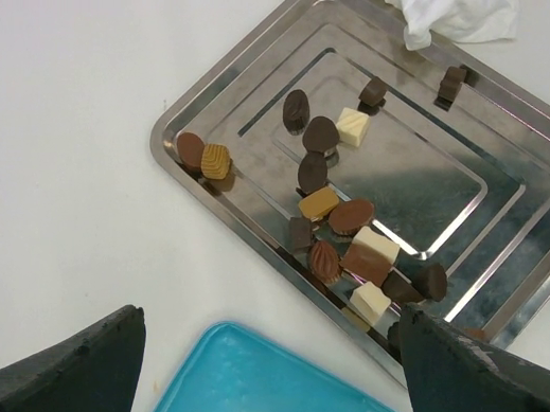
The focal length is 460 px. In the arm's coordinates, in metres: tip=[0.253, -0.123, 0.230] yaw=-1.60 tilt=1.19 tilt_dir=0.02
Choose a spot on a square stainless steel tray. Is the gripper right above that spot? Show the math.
Square stainless steel tray: pixel (498, 187)
Spot straight below the gripper: (308, 363)
Offset right in the image ≈ 0.160 m
Offset up in the image ≈ 0.140 m
Image right, in the arm's axes = (cos(yaw), sin(yaw)) = (cos(-1.60), sin(-1.60)) = (-0.029, -1.000)
Image up, in the arm's axes = (-sin(yaw), cos(yaw)) = (1.000, -0.029)
Move = offset right × image right + offset up × image up = 0.160 × (-0.029, -1.000) + 0.140 × (1.000, -0.029) = (0.135, -0.164) m
Goal = tip + move = (0.253, -0.123) + (0.135, -0.164) = (0.388, -0.287) m
Distance to move = √(0.135² + (-0.164)²) = 0.212 m
Lined up (within 0.02 m)? 0.212 ≥ 0.02, so no
